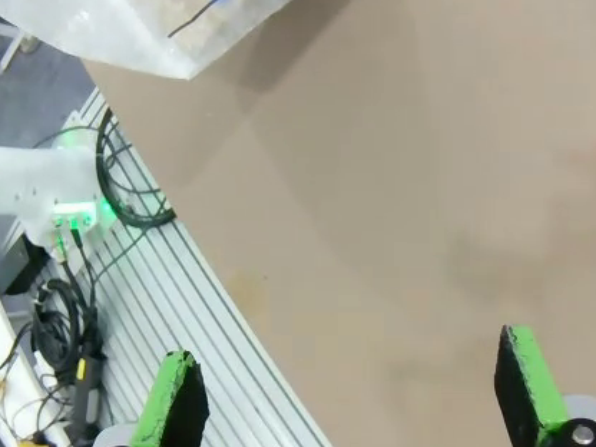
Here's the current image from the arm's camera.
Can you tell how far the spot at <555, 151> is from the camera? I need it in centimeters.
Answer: That's 35 cm.
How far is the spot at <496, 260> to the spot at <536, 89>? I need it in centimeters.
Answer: That's roughly 13 cm.
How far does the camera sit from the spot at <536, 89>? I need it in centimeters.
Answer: I'd say 35 cm.
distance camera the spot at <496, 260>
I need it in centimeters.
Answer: Roughly 37 cm.
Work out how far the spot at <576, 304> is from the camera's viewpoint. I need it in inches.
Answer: The camera is 13 in from the spot at <576, 304>.
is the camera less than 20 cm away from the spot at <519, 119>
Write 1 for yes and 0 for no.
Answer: 0
